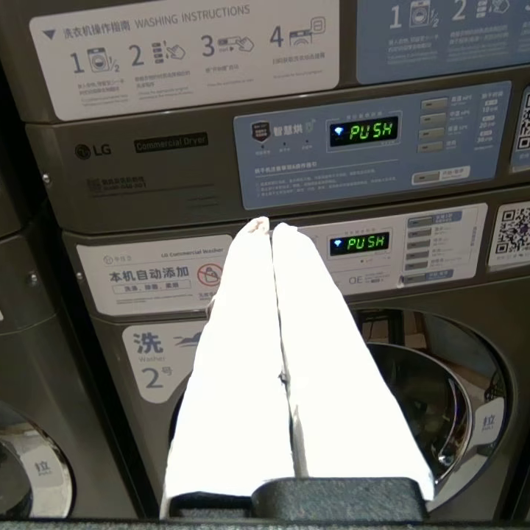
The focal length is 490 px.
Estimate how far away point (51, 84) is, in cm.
46.8
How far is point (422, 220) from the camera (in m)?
0.552
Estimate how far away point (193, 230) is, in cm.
55.4
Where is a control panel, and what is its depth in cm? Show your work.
Location: (374, 140)
Edges: (238, 164), (502, 130)
Apparent span = √((502 − 238)² + (164 − 130)²) = 266 px
Physical span ≈ 27.7 cm
Depth = focal length × physical span / apparent span = 490 × 27.7 / 266 = 51.0 cm
